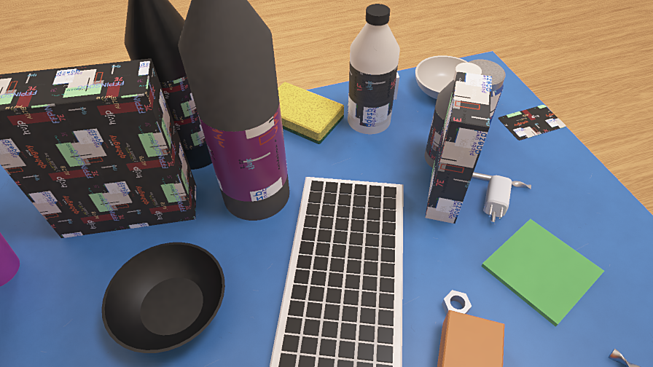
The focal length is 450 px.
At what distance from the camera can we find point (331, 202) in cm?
57.5

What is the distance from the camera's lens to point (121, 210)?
54.3 centimetres

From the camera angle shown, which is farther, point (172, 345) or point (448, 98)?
point (448, 98)

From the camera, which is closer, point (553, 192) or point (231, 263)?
point (231, 263)

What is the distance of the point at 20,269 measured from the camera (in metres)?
0.536

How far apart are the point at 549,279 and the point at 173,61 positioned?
1.603 ft

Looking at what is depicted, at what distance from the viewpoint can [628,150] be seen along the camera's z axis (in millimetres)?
1953

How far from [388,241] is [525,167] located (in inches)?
9.52

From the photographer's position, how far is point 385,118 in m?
0.665

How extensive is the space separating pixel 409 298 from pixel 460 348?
0.086 m

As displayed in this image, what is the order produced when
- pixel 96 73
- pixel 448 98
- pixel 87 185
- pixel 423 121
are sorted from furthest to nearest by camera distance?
pixel 423 121, pixel 448 98, pixel 87 185, pixel 96 73

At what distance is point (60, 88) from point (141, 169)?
11.2cm

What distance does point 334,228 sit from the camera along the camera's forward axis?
0.549m

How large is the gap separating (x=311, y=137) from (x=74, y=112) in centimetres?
31.9

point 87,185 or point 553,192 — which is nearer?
point 87,185

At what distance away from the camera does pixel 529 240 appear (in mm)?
548

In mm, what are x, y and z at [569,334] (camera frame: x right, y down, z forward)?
(257, 160, 480)

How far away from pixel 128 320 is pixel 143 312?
0.71 inches

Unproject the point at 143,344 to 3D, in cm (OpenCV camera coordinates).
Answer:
(-18.5, 16.3, 45.9)

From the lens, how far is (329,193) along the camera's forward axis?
1.918ft

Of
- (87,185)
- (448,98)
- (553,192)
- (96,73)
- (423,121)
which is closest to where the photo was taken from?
(96,73)

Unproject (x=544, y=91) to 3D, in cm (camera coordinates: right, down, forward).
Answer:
(106.0, -44.9, 221.5)

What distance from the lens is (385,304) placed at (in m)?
0.486
